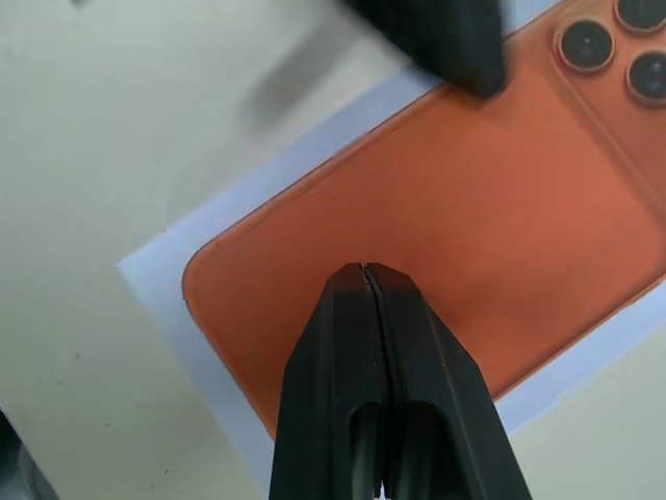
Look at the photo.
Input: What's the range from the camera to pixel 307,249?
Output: 99 millimeters.
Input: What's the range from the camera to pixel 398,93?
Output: 111 millimeters.
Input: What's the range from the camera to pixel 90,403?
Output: 108 millimeters.
